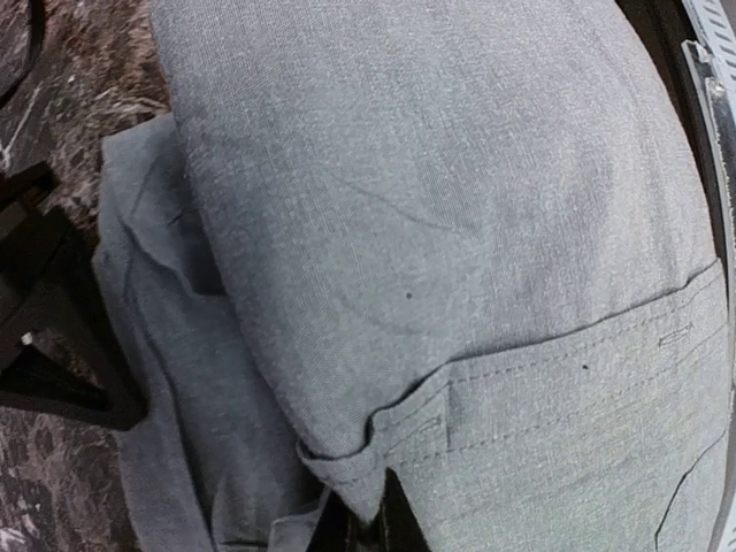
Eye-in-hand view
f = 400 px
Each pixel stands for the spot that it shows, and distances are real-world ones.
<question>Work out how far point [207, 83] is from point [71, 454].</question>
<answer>Around 179 mm.</answer>
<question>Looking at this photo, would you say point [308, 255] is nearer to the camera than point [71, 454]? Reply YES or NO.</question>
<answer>YES.</answer>
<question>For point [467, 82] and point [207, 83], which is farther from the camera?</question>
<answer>Point [467, 82].</answer>
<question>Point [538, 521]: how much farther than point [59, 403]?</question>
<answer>Around 25 mm.</answer>
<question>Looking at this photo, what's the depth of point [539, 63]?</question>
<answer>Around 128 mm.</answer>
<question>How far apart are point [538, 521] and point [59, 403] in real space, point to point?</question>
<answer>Around 198 mm.</answer>
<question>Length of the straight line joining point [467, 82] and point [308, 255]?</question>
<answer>Around 82 mm.</answer>
